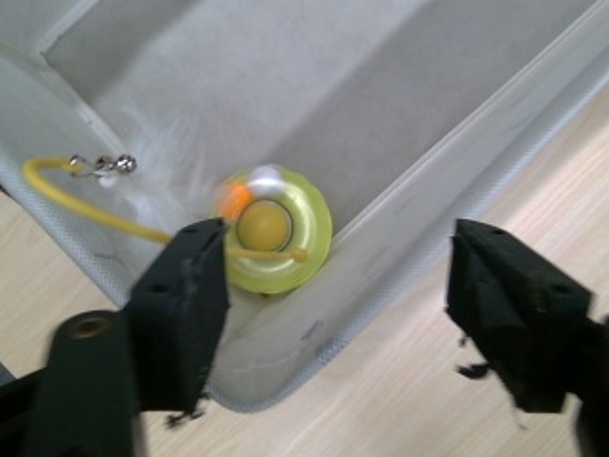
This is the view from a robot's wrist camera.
Please tell me whether the point at (196, 259) or the point at (33, 307) is farther from the camera.
Answer: point at (33, 307)
Please tell me whether the point at (177, 248) or the point at (394, 187) is farther from the camera.
Answer: point at (394, 187)
Please tell me whether the point at (400, 372) or the point at (507, 160) is farther from the camera.
Answer: point at (400, 372)
